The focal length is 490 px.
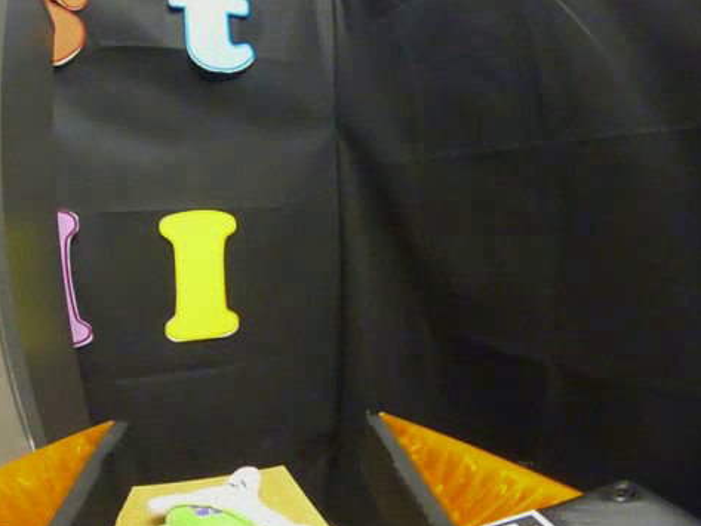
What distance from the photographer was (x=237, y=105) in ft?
3.114

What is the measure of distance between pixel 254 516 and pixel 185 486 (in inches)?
10.60

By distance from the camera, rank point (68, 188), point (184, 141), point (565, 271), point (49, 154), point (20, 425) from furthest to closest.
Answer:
point (184, 141) > point (68, 188) > point (565, 271) > point (49, 154) > point (20, 425)

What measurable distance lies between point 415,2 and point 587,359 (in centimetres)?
77.1

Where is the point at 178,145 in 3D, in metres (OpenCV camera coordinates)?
(-0.343, -0.268, 0.888)

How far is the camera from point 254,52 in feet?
3.120

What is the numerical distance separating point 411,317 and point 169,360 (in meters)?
0.509

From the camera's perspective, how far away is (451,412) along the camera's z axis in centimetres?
88.7

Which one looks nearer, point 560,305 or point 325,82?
point 560,305

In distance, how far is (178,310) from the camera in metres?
0.931

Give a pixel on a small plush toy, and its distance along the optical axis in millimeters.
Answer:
(227, 519), 592 millimeters

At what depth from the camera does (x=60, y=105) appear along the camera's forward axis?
2.377 ft

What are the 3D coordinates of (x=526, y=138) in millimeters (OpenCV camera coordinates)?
(276, -201, 668)

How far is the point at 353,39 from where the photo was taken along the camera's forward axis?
1001 millimetres

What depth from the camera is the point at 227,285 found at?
0.991 metres

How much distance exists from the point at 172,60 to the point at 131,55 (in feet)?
0.298

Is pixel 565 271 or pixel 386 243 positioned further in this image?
pixel 386 243

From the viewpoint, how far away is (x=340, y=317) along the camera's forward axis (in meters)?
1.161
